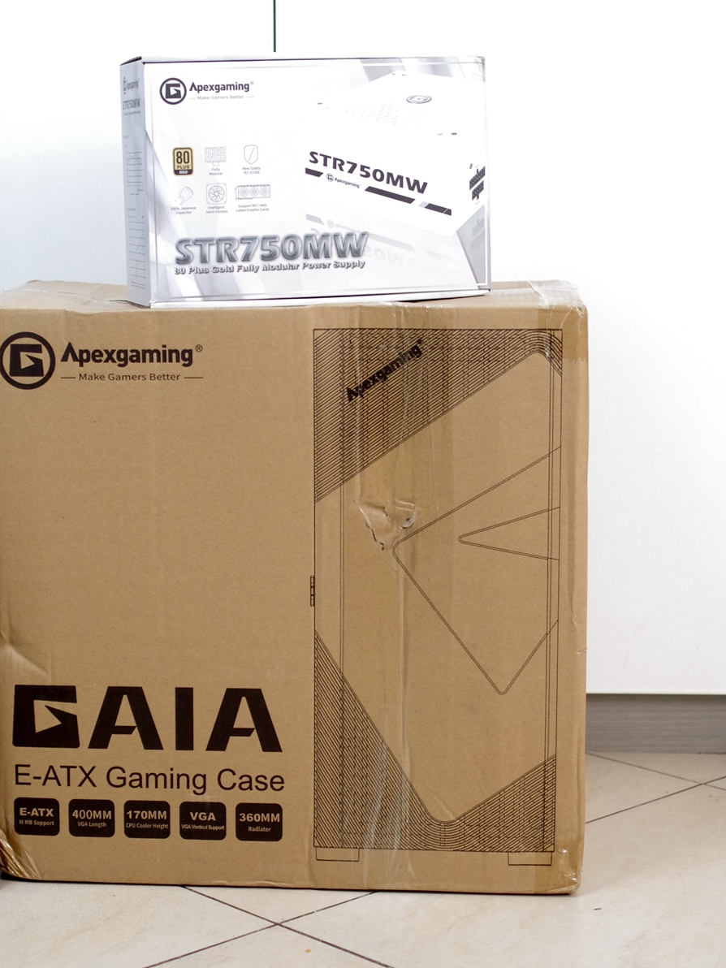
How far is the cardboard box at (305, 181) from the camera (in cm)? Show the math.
Edges: (124, 179), (488, 179)
True size ≈ 33.2 cm
Apparent size = 488 − 124 = 364 px
Focal length ≈ 2100 px
Distance = focal length × true size ÷ apparent size = 2100 × 33.2 ÷ 364 = 191.5 cm
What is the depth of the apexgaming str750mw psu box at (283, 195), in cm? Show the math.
Edges: (123, 179), (487, 179)
True size ≈ 33.3 cm
Apparent size = 487 − 123 = 364 px
Distance = focal length × true size ÷ apparent size = 2100 × 33.3 ÷ 364 = 192.1 cm
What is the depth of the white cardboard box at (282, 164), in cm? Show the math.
Edges: (124, 185), (488, 185)
True size ≈ 33.2 cm
Apparent size = 488 − 124 = 364 px
Distance = focal length × true size ÷ apparent size = 2100 × 33.2 ÷ 364 = 191.5 cm
